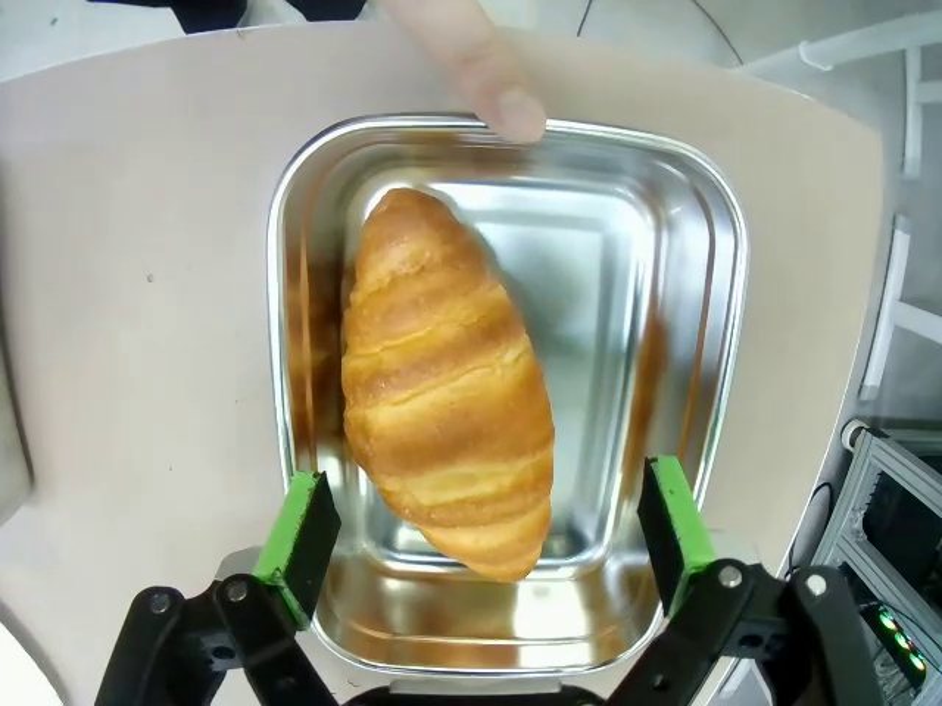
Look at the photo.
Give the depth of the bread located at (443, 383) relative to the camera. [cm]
15.3 cm
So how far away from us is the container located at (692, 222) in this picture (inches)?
5.8 in
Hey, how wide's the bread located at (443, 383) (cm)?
6.4 cm
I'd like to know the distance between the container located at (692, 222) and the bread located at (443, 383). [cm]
8.9 cm
